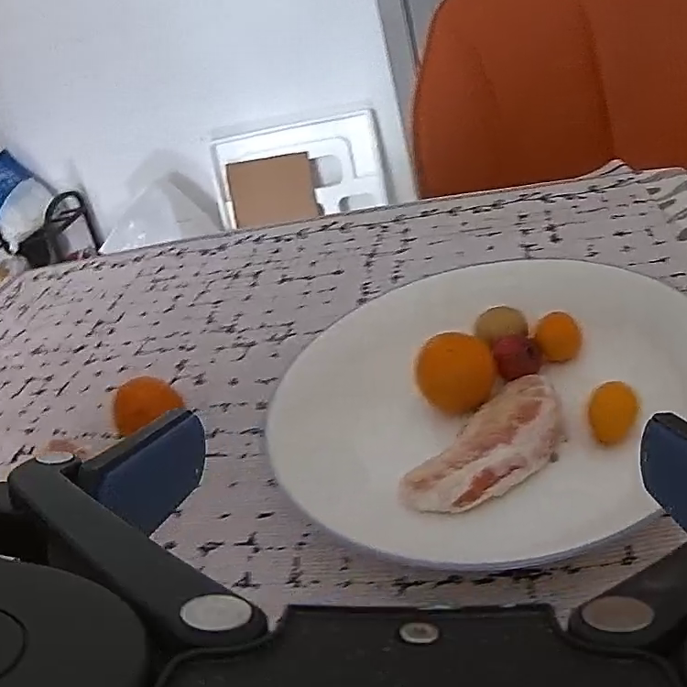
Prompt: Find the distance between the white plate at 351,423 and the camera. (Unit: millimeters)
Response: 321mm

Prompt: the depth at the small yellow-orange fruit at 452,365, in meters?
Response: 0.317m

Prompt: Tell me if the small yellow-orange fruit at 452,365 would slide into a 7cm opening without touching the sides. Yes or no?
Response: yes

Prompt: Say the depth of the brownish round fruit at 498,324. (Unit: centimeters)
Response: 34.9cm

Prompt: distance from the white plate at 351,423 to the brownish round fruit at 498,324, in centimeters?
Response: 9.0cm

